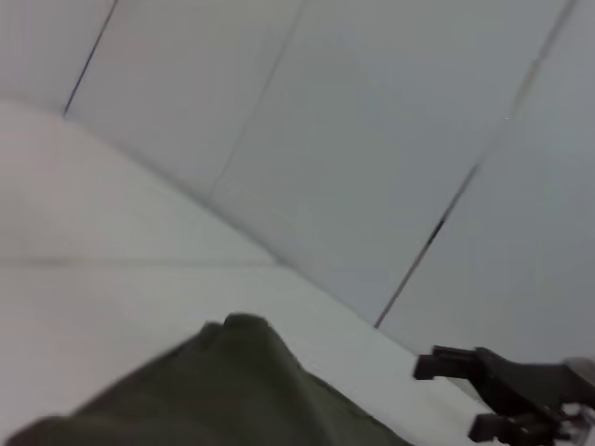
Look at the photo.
Would you say pixel [439, 282] or pixel [77, 104] is farther from the camera?
pixel [77, 104]
Depth to pixel [154, 47], please.
~40.5 inches
Between pixel [566, 134] and pixel [109, 91], how much farther out is the latter?
~12.7 inches
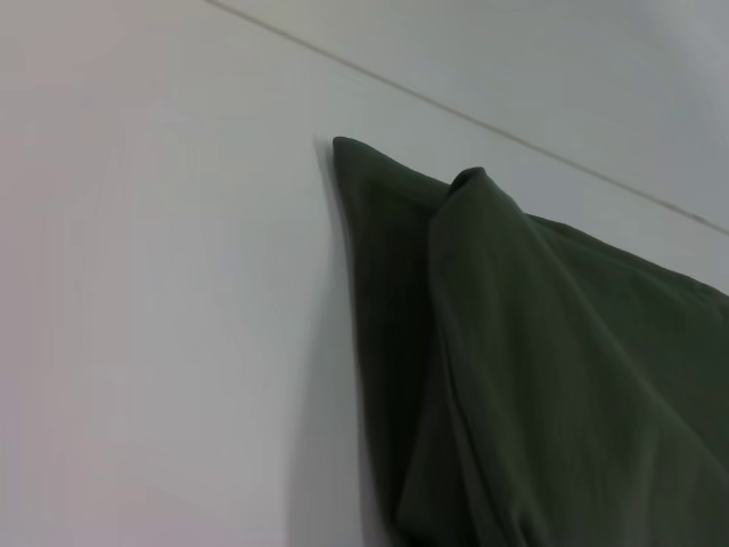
Would you say pixel [588, 141] or pixel [530, 210] is farther from the camera?
pixel [588, 141]
Depth to pixel [601, 247], please.
~14.8 inches
Between pixel [92, 524] and pixel [285, 95], how much farther out is the latter?
~5.4 inches
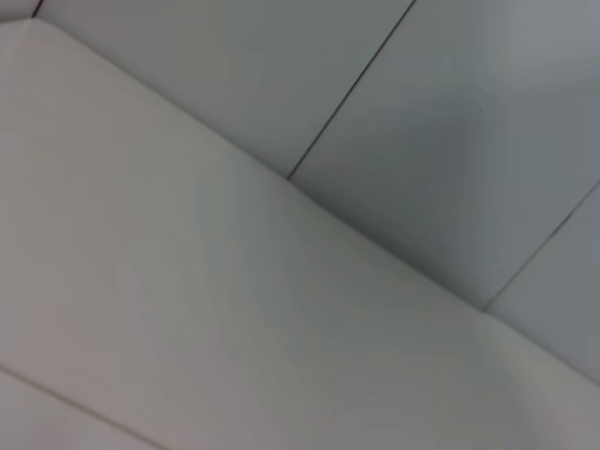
Would you say pixel [141, 297] or pixel [75, 166] is farther from the camera?
pixel [75, 166]
Depth to pixel [289, 279], please.
~21.9 inches
Between pixel [161, 402] and pixel [291, 37], how much farther out is the latter?
~18.7 inches
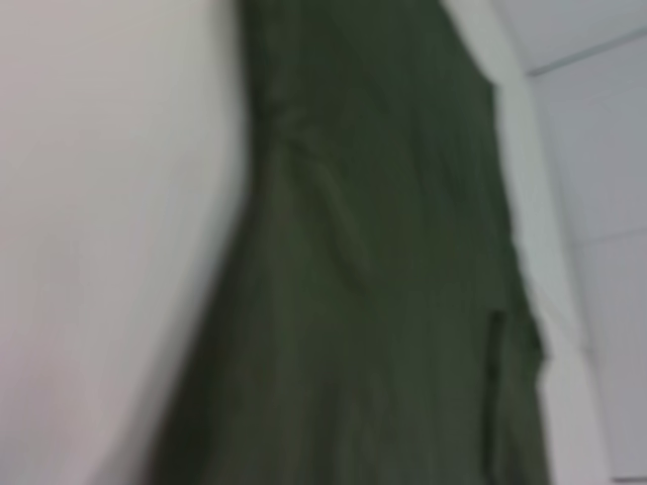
Would you say pixel [429, 387] or pixel [113, 202] is farther from the camera?
pixel [429, 387]
Depth to pixel [136, 441], please.
~7.9 inches
